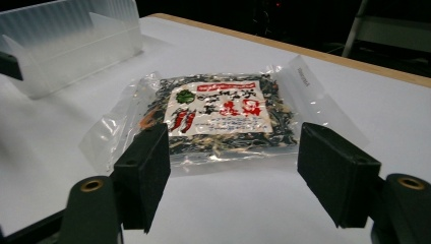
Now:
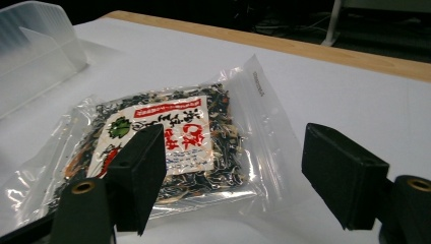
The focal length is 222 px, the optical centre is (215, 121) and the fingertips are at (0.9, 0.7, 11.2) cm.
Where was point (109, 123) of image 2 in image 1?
[174, 93]
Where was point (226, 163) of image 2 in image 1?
[282, 129]
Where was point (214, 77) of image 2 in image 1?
[263, 70]
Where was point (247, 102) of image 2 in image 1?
[294, 89]
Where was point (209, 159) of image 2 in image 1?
[268, 124]
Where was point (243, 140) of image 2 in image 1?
[294, 115]
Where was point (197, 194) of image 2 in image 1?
[260, 148]
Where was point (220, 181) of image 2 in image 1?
[278, 141]
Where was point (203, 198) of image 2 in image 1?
[266, 151]
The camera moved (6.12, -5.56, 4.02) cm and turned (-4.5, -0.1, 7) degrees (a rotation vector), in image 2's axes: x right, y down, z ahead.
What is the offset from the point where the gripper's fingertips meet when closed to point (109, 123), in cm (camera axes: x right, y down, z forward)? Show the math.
In image 1: (174, 93)
Lens distortion: small
Corrected for the turn = (174, 93) rotated by (4.5, 0.1, -7) degrees = (170, 80)
Parallax in x = 170 - 109 = 61 px
Pixels from centre = 170 - 215 = -45 px
Depth = (focal length · move right - pixels from centre · move ahead) / parallax = (222 · 6.12 - (-45) · 4.02) / 61 = (1358.64 - (-180.9)) / 61 = 1539.54 / 61 = 25.2 cm
Right of the camera = (x - centre x) · depth / focal length = (109 - 215) · 25.2 / 222 = -12.0 cm
Down from the camera = (y - centre y) · depth / focal length = (123 - 121) · 25.2 / 222 = 0.2 cm
Offset = (right, down, depth) - fingertips = (-12.0, 0.2, 25.2) - (0.9, 0.7, 11.2) = (-12.9, -0.5, 14.0) cm
If I closed now, would that point be between the fingertips? no
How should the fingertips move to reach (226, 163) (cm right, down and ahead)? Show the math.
In image 1: (282, 129)
Lens distortion: small
Corrected for the turn = (282, 129) rotated by (4.5, 0.1, -7) degrees = (282, 103)
Parallax in y = 103 - 163 = -60 px
Pixels from centre = 103 - 121 = -18 px
Depth = (focal length · move down - pixels from centre · move ahead) / parallax = (222 · (-5.56) - (-18) · 4.02) / (-60) = (-1234.32 - (-72.36)) / (-60) = -1161.96 / (-60) = 19.4 cm
Right of the camera = (x - centre x) · depth / focal length = (226 - 215) · 19.4 / 222 = 1.0 cm
Down from the camera = (y - centre y) · depth / focal length = (163 - 121) · 19.4 / 222 = 3.7 cm
Offset = (right, down, depth) - fingertips = (1.0, 3.7, 19.4) - (0.9, 0.7, 11.2) = (0.1, 3.0, 8.2) cm
If I closed now, would that point be between the fingertips? no
